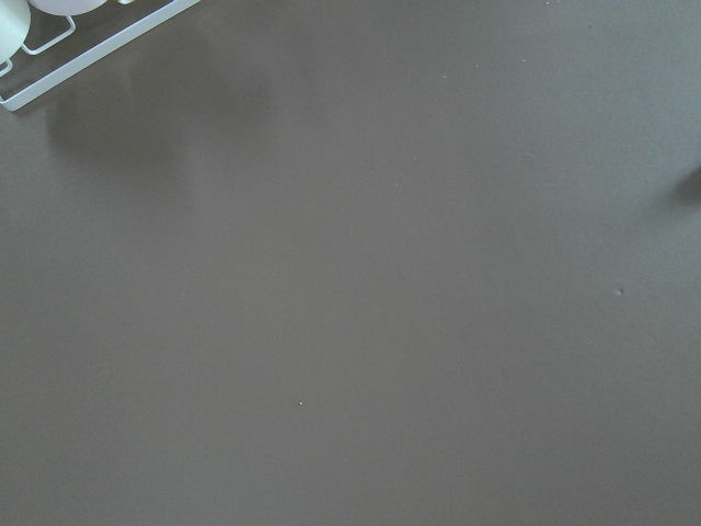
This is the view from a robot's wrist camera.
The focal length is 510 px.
In camera coordinates, the spot at <148, 274> has a depth of 410 mm.
The depth at the spot at <670, 186> is 446 mm.
From where the picture was taken, the spot at <88, 224> is about 414 mm away.
